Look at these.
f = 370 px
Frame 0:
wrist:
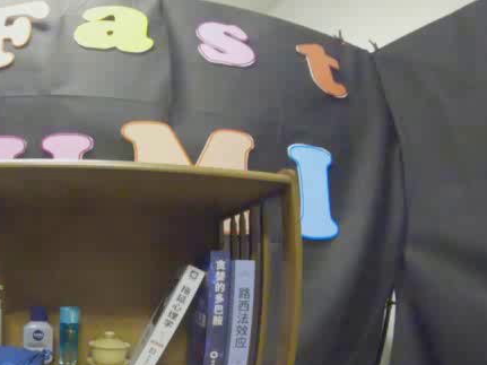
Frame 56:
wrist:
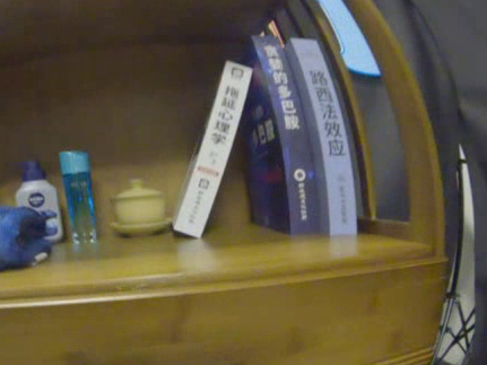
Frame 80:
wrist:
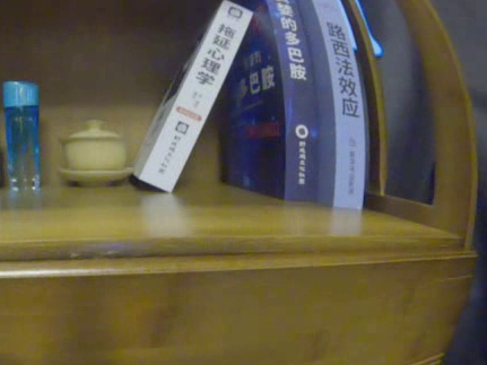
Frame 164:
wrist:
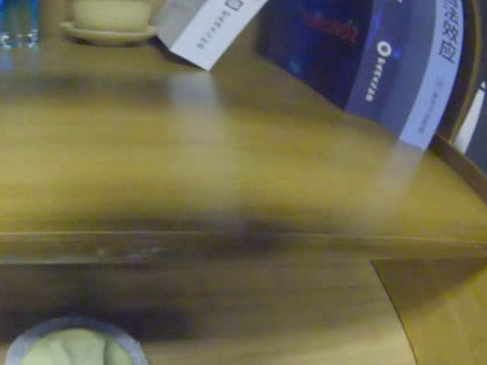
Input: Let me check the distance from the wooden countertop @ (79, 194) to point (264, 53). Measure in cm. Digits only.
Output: 35.9
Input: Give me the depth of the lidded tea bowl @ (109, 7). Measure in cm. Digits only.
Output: 26.6
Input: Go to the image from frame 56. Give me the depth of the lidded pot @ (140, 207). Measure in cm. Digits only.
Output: 46.8
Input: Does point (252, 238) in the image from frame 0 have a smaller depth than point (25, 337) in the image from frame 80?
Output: No
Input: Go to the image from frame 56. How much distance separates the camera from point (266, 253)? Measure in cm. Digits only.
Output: 30.2
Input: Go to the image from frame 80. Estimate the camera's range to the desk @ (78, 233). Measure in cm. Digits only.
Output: 14.4
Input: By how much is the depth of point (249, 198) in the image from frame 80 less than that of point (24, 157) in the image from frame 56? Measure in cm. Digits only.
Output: 19.7
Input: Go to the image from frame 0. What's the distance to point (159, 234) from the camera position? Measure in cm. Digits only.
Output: 81.8
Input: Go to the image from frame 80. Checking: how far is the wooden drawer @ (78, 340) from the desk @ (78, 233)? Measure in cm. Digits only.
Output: 5.3
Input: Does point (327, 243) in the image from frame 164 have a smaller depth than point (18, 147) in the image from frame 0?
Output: Yes
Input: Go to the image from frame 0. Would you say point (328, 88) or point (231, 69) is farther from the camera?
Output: point (328, 88)
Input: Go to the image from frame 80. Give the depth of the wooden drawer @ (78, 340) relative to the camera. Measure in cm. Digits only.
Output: 12.0
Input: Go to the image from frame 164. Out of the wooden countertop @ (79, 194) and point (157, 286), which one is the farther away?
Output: point (157, 286)
